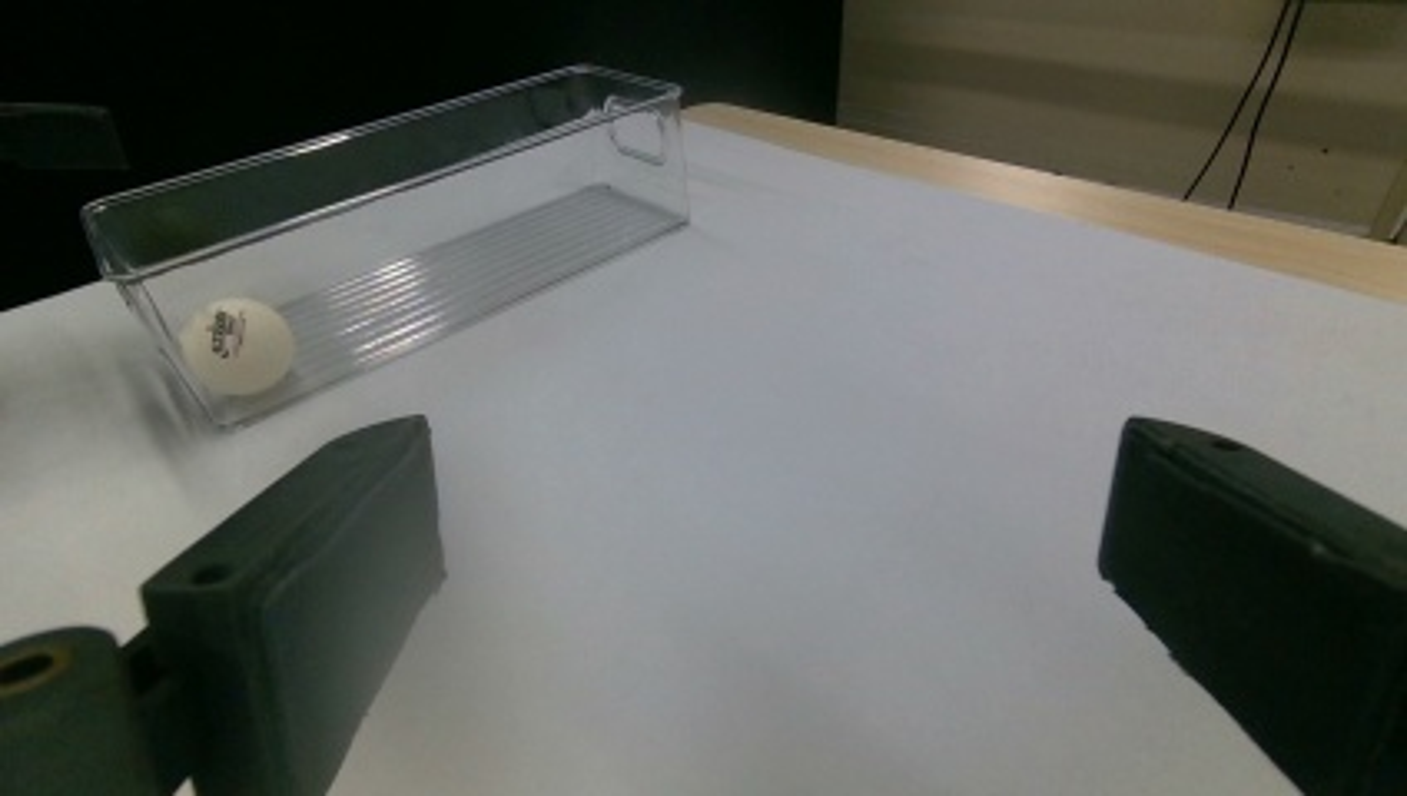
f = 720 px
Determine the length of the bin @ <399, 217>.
245 millimeters
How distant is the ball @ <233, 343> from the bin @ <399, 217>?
80 millimeters
